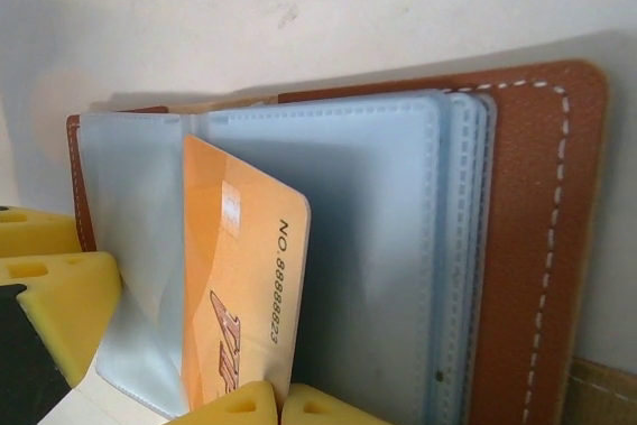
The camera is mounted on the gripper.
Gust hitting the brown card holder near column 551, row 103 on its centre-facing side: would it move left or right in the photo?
right
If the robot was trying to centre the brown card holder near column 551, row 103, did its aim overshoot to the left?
yes
